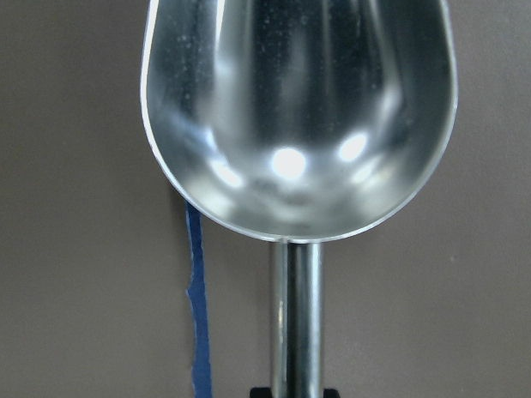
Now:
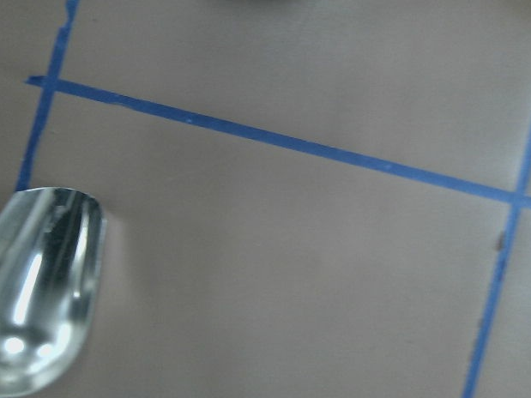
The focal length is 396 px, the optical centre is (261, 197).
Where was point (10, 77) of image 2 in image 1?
out of view
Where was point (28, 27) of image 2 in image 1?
out of view
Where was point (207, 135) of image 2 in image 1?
out of view
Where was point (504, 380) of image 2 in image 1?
out of view
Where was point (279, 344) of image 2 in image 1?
out of view
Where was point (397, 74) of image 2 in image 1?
out of view
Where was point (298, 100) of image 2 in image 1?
out of view
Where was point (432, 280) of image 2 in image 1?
out of view
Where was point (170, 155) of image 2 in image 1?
out of view
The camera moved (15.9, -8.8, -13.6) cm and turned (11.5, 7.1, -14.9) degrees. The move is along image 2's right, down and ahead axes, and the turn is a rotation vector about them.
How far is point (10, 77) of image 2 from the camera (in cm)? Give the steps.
Same point in image 1: out of view, so can't triangulate
Estimated depth ≈ 31.4 cm
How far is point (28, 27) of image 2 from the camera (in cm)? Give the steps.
Same point in image 1: out of view, so can't triangulate
Estimated depth ≈ 31.4 cm
